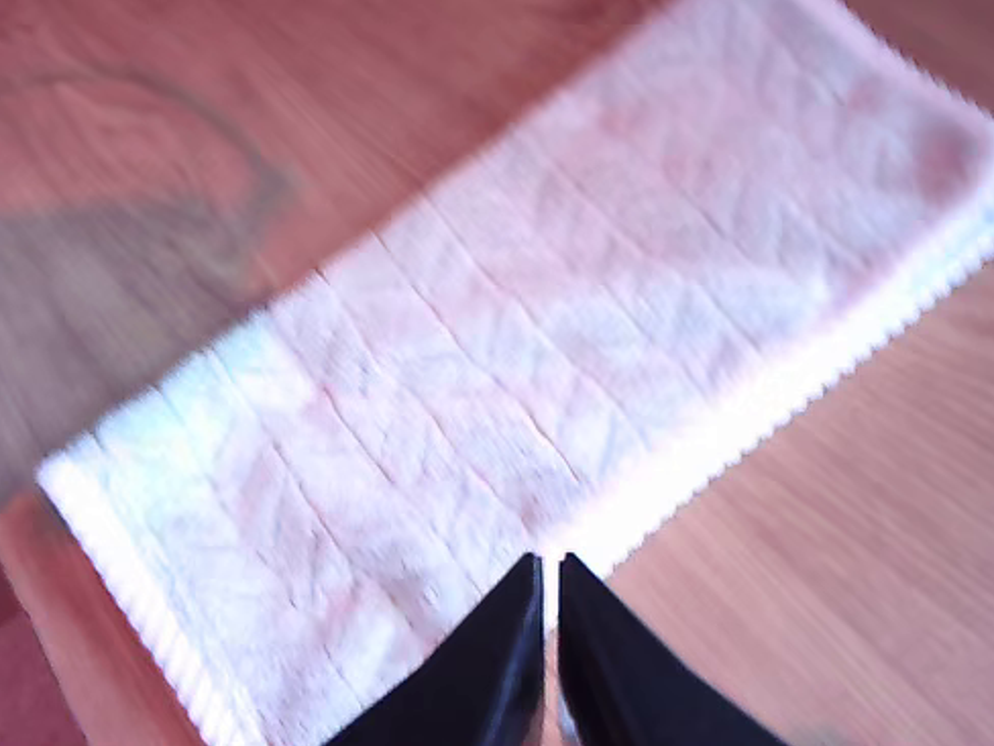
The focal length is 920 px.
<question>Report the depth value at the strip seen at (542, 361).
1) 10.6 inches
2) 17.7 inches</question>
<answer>1</answer>
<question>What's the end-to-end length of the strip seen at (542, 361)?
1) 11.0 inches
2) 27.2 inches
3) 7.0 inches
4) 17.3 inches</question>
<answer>1</answer>
